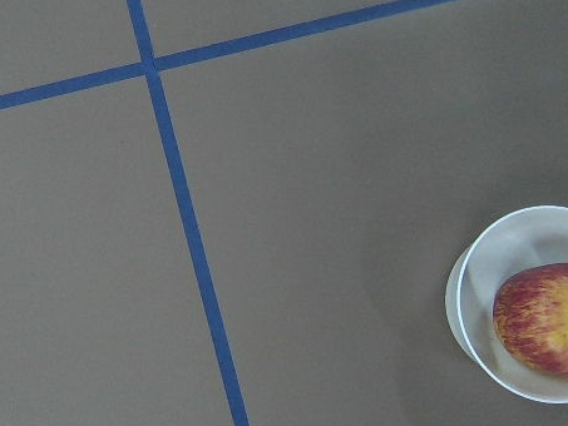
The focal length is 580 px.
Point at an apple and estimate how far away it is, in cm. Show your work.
Pixel: (549, 307)
Endpoints: (551, 264), (551, 372)
Span in the image = 372 - 264 = 108 px
Actual span ≈ 6.3 cm
Depth = focal length · actual span / span in the image = 580 · 6.3 / 108 = 33.8 cm
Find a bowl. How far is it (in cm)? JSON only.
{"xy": [532, 237], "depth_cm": 39.4}
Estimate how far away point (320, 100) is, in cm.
41.0
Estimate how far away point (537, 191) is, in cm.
40.6
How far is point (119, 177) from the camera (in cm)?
40.2
